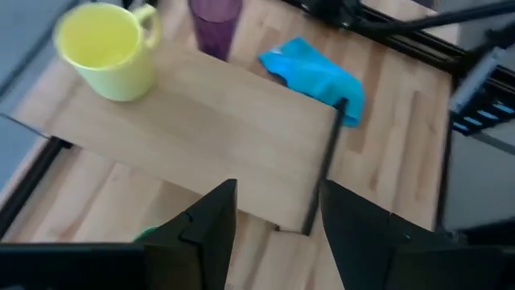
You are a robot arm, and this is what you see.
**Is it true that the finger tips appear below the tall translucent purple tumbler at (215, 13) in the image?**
Yes.

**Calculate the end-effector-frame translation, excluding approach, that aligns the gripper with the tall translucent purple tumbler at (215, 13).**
Left by 87 mm; up by 119 mm.

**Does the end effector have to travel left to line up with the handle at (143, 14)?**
Yes.

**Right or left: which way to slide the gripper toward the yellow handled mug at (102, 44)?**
Left.

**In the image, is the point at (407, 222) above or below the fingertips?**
Below.

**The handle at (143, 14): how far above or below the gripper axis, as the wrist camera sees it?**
Up by 99 mm.

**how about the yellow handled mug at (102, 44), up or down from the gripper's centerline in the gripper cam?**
Up.

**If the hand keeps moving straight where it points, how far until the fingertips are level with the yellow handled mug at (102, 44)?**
Approx. 246 mm.

